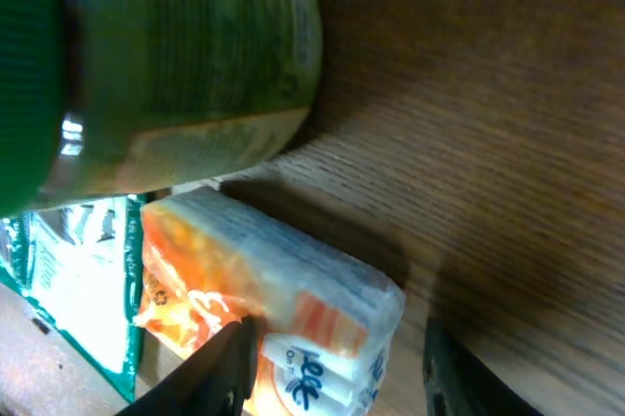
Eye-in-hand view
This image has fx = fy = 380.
**Question:** If the camera may only move in a straight line, which of the green cap at (13, 28) or the package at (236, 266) is the shorter trip to bump?
**Answer:** the green cap

**Question:** With only the camera's flash as light, would the package receive less flash light than the green-lidded jar?
**Answer:** yes

**Question:** To set a cup down right next to the green cap at (13, 28), which side of the image should it go on, right or left?
**Answer:** left

**Question:** Could the gripper sweep through the whole right half of the photo and hit the green-lidded jar?
**Answer:** no

**Question:** Would tapping the green-lidded jar from the right move it closer to the middle of the image?
**Answer:** no

